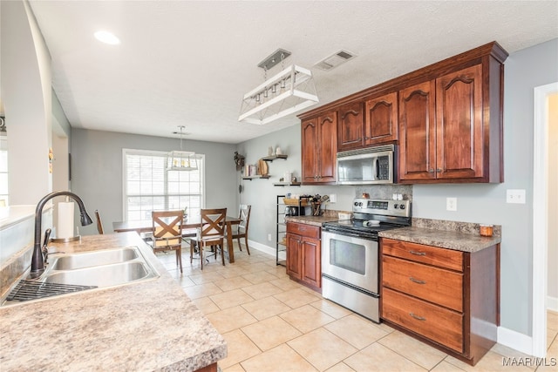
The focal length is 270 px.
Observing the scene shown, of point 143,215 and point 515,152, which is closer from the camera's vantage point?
point 515,152

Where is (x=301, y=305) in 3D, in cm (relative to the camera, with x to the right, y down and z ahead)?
(25, 132, 304)

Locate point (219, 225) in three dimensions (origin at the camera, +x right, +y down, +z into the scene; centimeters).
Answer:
(-99, 65, 456)

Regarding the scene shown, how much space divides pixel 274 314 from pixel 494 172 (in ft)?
7.76

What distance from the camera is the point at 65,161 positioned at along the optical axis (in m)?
4.29

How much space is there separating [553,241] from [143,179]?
6.28 metres

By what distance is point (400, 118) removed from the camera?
270 centimetres

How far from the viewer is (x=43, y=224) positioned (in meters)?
2.02

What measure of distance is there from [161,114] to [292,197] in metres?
2.34

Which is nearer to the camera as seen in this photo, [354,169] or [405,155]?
[405,155]

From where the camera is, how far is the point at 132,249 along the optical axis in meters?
1.89

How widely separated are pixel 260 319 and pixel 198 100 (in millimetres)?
2588

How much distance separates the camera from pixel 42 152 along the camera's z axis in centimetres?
205

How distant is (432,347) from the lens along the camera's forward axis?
223 cm

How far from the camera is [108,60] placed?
2.33m

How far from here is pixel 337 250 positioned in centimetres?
305

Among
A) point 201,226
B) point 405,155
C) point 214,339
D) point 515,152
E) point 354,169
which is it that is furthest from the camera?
point 201,226

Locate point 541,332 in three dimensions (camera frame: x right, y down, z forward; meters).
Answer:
(2.01, 1.12, 2.10)

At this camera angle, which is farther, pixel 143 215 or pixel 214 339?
pixel 143 215

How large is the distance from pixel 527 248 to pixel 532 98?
1.18m

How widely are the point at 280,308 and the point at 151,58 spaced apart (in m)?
2.70

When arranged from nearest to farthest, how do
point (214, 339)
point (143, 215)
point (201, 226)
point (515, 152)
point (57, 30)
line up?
point (214, 339), point (57, 30), point (515, 152), point (201, 226), point (143, 215)

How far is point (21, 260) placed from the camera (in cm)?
133
